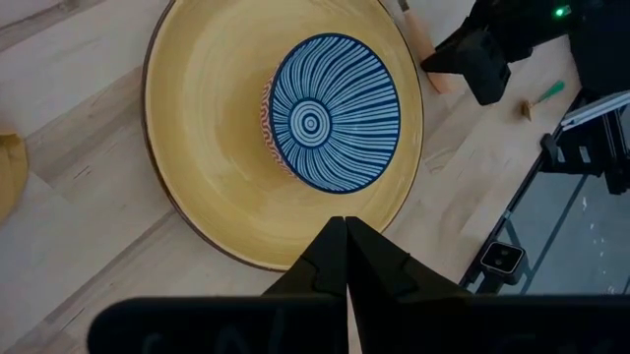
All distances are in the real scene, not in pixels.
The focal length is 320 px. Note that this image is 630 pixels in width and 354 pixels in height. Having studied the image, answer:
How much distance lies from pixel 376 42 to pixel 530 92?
35.4 cm

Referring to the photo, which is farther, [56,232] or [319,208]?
[319,208]

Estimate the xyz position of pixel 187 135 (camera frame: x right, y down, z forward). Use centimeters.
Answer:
(-9.7, -3.3, 23.7)

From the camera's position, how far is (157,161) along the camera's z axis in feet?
0.703

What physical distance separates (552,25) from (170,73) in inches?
12.38

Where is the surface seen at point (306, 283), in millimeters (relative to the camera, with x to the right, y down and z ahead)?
(-2, 20, 63)

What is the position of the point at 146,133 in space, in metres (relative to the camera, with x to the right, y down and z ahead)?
(-0.113, -0.031, 0.210)

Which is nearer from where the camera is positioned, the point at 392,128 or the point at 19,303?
the point at 19,303

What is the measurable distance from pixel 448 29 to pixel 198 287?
41.2cm

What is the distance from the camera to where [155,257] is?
0.235 metres

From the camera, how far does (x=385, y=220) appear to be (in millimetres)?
328

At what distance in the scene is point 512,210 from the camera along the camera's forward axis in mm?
506

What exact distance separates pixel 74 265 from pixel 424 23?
0.418m

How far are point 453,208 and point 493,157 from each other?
0.118 m

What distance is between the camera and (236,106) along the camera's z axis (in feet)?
0.853

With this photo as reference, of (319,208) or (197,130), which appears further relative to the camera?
(319,208)

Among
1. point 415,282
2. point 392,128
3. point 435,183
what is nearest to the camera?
point 415,282

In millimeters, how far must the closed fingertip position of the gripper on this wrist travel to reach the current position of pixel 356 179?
154

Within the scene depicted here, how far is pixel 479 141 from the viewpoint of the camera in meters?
0.451

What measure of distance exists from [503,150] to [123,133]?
1.633ft

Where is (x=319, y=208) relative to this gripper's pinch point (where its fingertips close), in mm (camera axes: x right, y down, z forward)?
(-8, 9, 195)

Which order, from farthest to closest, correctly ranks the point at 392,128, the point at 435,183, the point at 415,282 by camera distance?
the point at 435,183 → the point at 392,128 → the point at 415,282

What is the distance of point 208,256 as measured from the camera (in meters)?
0.256

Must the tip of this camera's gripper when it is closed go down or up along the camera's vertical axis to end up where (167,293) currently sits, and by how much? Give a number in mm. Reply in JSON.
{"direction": "down", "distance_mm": 67}

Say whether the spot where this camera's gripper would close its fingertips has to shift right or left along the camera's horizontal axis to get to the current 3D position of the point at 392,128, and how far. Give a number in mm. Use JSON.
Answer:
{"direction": "right", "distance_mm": 55}

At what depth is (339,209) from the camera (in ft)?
1.039

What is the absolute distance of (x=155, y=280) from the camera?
9.28 inches
